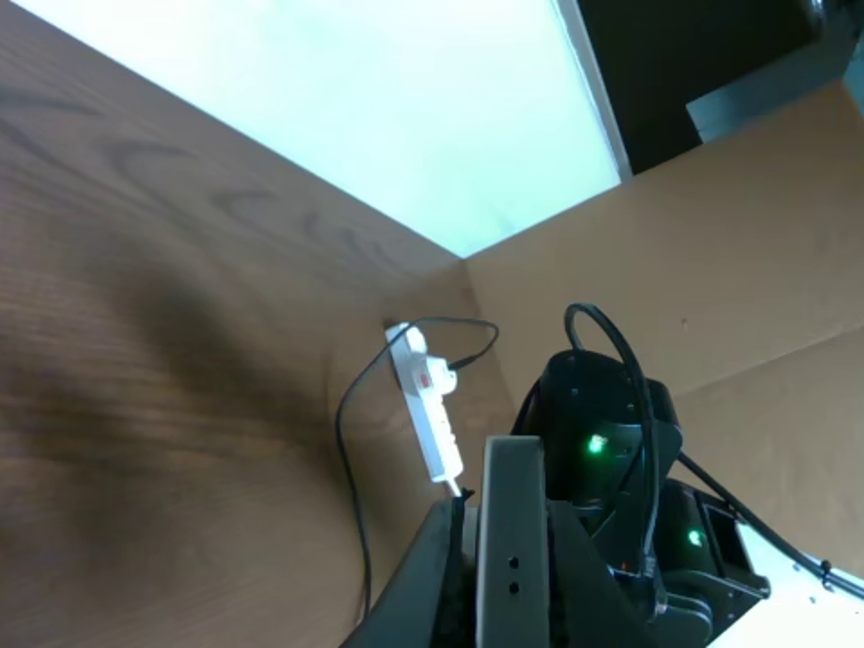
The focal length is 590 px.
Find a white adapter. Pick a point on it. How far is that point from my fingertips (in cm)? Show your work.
Where the fingertips would meet: pixel (513, 532), depth ≈ 9.5 cm
White adapter: pixel (429, 380), depth ≈ 73.7 cm
Ahead = object depth - fingertip depth = 73.7 - 9.5 = 64.2 cm
Right of the fingertips ≈ -11.2 cm
Down from the fingertips ≈ 3.6 cm
Distance = √(ahead² + right² + down²) = √(64.2² + (-11.2)² + 3.6²) = 65.3 cm
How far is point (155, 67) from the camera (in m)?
0.517
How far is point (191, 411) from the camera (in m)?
0.429
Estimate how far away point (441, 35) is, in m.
0.612
